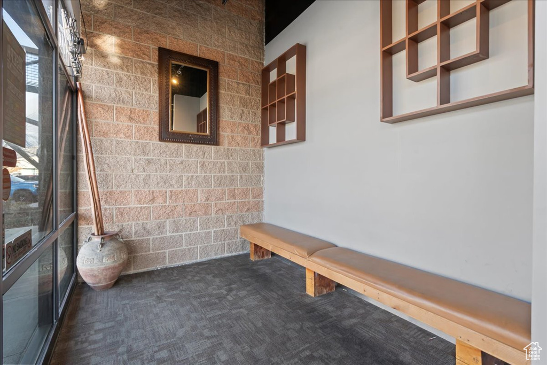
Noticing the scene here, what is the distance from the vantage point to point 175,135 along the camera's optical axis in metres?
3.38

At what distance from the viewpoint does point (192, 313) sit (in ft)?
7.34

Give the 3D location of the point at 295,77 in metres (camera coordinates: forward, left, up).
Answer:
(3.33, -0.27, 1.33)

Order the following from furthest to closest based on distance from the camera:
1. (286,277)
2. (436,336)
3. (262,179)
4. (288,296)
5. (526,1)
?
(262,179) → (286,277) → (288,296) → (436,336) → (526,1)

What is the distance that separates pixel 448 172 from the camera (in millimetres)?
1848

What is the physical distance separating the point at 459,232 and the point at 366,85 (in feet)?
4.76

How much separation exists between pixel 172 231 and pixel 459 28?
3.44 m

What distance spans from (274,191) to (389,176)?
1.94 meters

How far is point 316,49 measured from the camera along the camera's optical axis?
3072 millimetres

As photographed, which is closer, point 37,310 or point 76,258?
point 37,310

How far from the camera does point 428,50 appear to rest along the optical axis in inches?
77.7

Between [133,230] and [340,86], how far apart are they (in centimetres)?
285

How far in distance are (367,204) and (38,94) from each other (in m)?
2.55

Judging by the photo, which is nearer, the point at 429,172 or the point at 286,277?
the point at 429,172

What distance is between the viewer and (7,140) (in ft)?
3.69

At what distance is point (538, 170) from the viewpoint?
38.0 inches

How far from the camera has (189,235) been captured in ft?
11.5

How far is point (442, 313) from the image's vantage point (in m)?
1.42

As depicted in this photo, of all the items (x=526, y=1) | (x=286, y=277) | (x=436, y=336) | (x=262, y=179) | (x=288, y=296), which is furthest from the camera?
(x=262, y=179)

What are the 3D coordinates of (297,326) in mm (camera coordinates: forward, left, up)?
(2027, -182, -1107)

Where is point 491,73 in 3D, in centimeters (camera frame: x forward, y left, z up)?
(163, -135, 67)

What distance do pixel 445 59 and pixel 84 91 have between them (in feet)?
11.2

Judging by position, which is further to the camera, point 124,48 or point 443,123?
point 124,48
